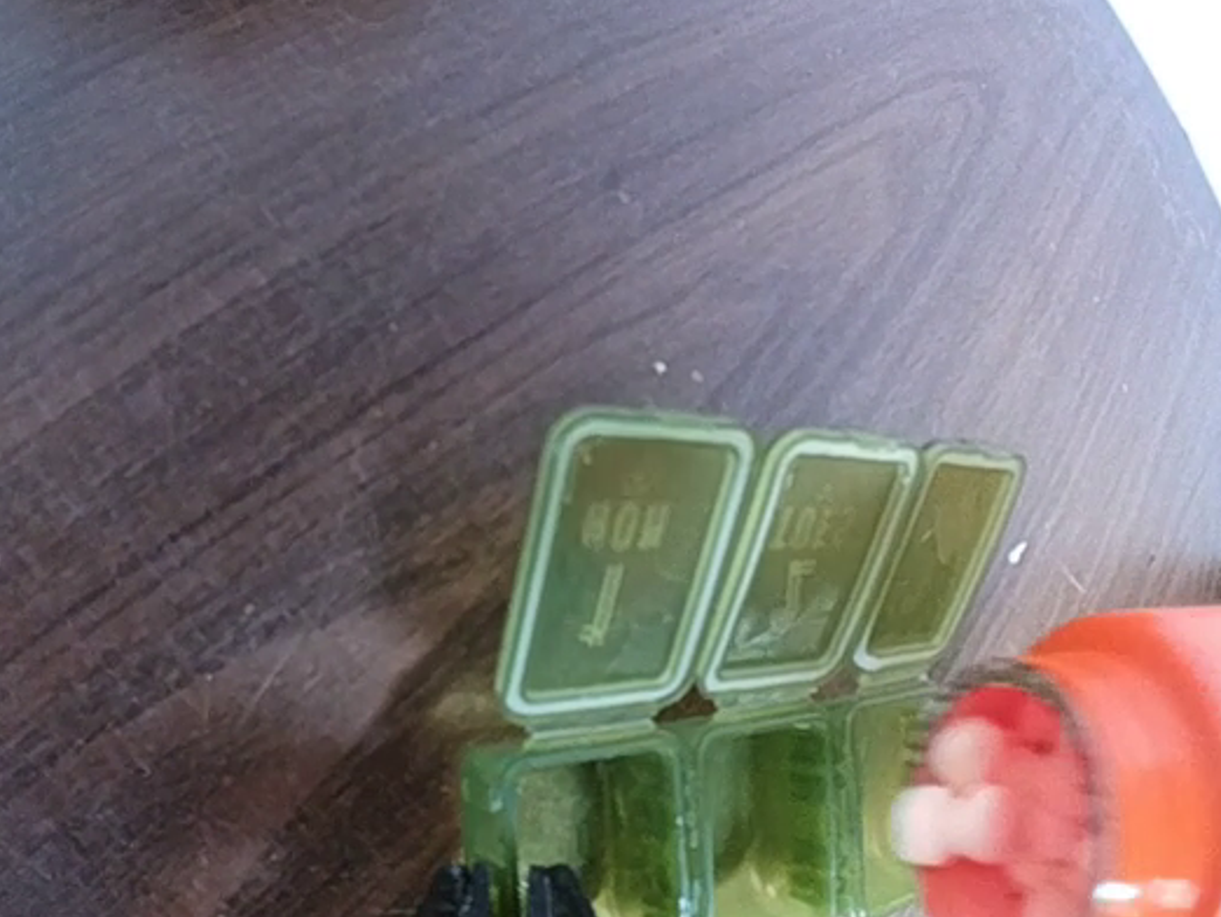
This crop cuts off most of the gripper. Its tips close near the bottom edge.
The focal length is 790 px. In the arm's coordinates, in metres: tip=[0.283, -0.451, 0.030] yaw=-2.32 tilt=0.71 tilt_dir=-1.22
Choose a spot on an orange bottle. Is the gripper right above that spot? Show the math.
Orange bottle: pixel (1137, 679)
Where the gripper would land: (508, 899)
Gap right in the image ≈ 0.056 m
Gap up in the image ≈ 0.026 m
Image right, in the arm's axes = (cos(yaw), sin(yaw)) = (cos(-2.32), sin(-2.32)) = (-0.681, -0.732)
Image up, in the arm's axes = (-sin(yaw), cos(yaw)) = (0.732, -0.681)
Move = gap right · image right + gap up · image up = 0.056 · (-0.681, -0.732) + 0.026 · (0.732, -0.681) = (-0.019, -0.059) m
Target = tip + move = (0.283, -0.451) + (-0.019, -0.059) = (0.264, -0.510) m
Length of the move = √((-0.019)² + (-0.059)²) = 0.062 m
Lined up (within 0.02 m)? 0.062 ≥ 0.02, so no
